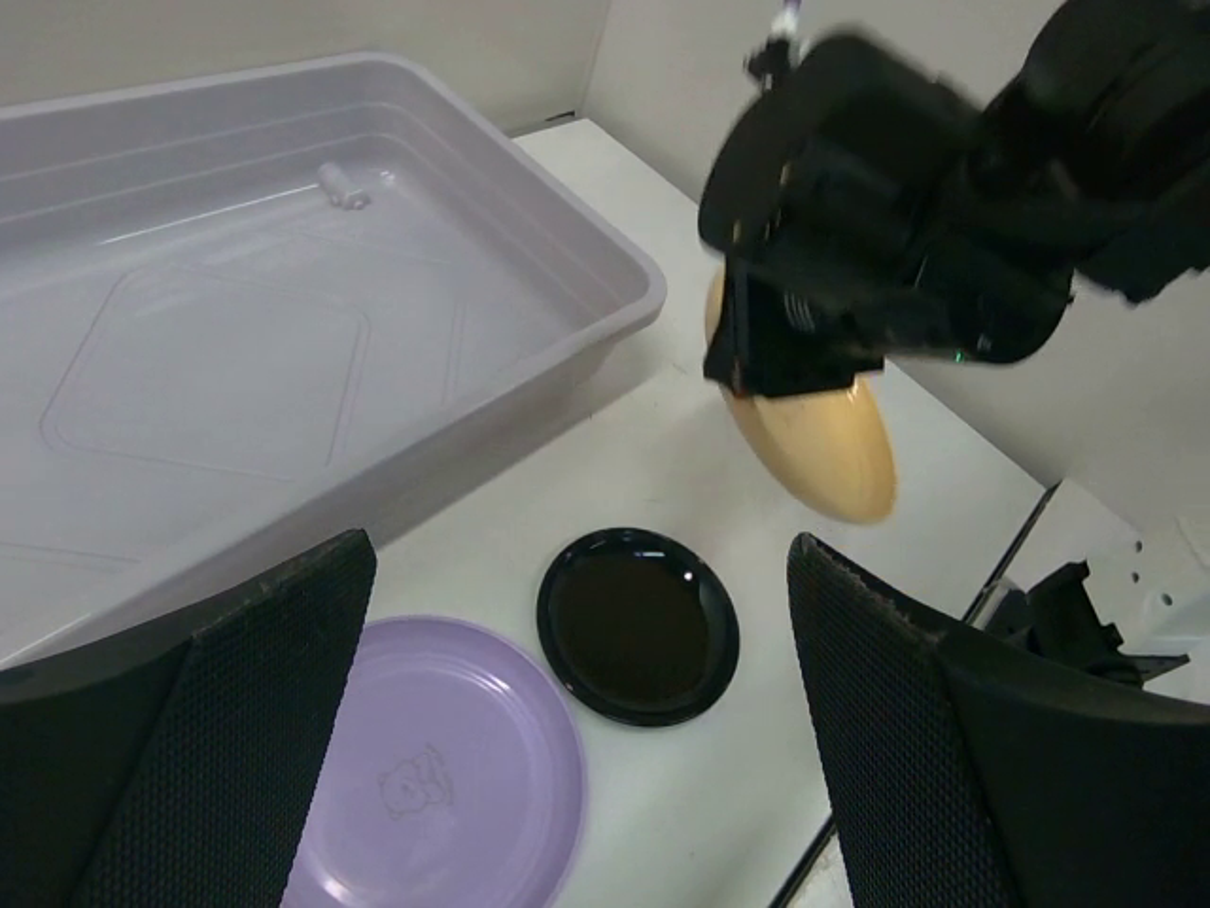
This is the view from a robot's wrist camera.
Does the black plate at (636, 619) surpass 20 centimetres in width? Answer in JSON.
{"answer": false}

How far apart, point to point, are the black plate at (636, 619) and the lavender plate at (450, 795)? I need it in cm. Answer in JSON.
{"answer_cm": 17.1}

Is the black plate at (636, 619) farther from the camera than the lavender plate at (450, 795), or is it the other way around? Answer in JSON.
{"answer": "black plate"}

